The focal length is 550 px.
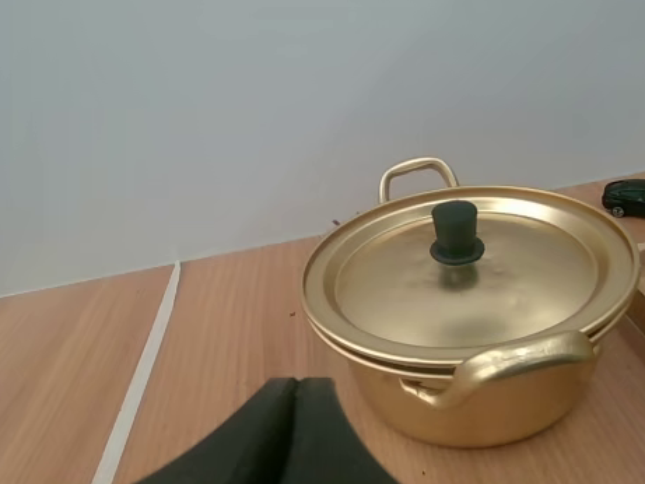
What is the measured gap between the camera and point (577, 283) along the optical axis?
0.246 meters

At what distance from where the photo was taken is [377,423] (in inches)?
11.46

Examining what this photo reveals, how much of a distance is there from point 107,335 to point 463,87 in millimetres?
347

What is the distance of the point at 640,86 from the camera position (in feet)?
1.468

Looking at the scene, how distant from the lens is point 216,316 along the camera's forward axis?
1.384 ft

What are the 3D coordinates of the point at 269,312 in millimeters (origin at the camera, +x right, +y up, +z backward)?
(-39, -53, -410)

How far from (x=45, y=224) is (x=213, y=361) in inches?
9.10

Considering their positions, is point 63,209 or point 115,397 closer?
point 115,397

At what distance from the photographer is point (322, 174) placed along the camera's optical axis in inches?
18.85

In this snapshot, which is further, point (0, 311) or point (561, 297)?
point (0, 311)

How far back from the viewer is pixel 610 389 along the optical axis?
0.276 meters

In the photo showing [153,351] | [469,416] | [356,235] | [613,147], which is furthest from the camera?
[613,147]

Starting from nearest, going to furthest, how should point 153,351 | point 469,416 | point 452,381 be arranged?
1. point 452,381
2. point 469,416
3. point 153,351

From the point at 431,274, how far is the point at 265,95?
24.3cm

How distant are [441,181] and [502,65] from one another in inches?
4.28

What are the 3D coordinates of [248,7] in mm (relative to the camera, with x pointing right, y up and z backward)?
(-54, 174, -413)

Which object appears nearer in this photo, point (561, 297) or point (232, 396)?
point (561, 297)

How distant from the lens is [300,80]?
440 mm

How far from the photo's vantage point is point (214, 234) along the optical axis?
503 millimetres

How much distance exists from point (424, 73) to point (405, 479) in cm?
31.3

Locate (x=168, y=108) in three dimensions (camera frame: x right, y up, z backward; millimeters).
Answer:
(-123, 107, -448)

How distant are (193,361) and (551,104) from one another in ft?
1.164

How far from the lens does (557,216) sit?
0.304 meters
